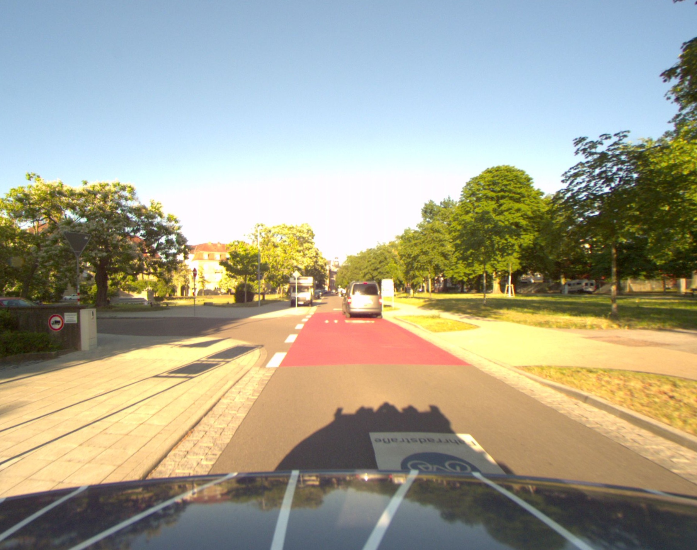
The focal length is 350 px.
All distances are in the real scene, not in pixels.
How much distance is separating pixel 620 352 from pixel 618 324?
16.0ft

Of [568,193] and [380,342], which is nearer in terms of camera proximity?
[380,342]

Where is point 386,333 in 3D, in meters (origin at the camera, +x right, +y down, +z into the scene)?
(1.20, 2.08, 12.60)

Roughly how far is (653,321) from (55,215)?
39457mm

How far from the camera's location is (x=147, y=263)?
28.5 metres

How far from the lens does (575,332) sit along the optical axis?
12.1 metres

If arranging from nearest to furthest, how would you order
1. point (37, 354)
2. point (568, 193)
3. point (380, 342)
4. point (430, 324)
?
point (37, 354)
point (380, 342)
point (568, 193)
point (430, 324)

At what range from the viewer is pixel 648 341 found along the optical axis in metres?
10.2

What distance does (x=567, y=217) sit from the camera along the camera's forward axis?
1421 cm

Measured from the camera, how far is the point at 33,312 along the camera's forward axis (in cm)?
742

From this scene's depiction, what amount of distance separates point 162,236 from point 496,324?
25493 millimetres

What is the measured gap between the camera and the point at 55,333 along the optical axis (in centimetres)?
741

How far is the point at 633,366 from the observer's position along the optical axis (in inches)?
292

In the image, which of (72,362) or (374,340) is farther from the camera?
(374,340)

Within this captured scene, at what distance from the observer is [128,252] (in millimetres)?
20552

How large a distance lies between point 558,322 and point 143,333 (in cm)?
1577

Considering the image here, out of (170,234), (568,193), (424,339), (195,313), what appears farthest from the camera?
(170,234)

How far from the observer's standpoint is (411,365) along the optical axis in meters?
7.58

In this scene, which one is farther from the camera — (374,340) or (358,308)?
(358,308)

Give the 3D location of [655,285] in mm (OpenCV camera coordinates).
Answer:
(43412, 1785, 58534)

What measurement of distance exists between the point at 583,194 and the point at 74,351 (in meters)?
16.0

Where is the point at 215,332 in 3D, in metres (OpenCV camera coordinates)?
(-5.35, 2.24, 13.11)

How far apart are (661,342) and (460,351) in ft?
15.9
